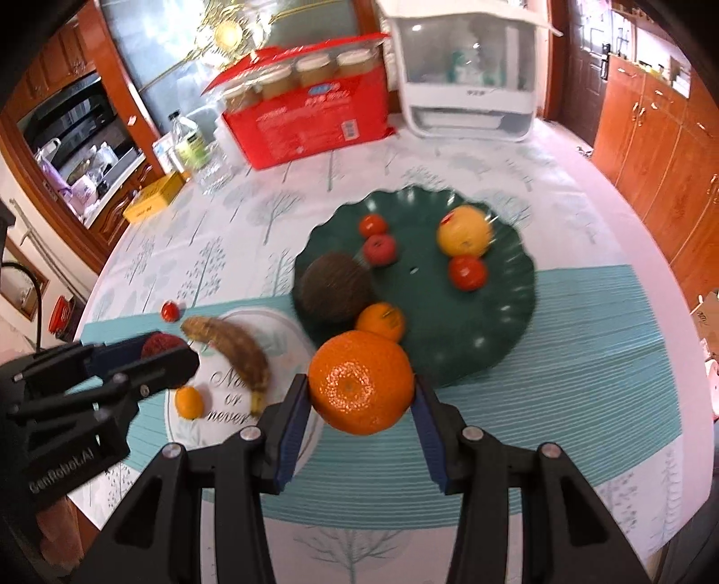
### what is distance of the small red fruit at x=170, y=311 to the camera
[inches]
11.8 inches

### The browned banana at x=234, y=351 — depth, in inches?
9.2 inches

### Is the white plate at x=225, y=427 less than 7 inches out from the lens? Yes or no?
No

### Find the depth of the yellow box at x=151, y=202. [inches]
19.9 inches

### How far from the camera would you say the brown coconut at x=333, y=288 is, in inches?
8.5 inches

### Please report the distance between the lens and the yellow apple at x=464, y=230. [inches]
9.4 inches

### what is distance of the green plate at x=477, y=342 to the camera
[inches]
8.3 inches

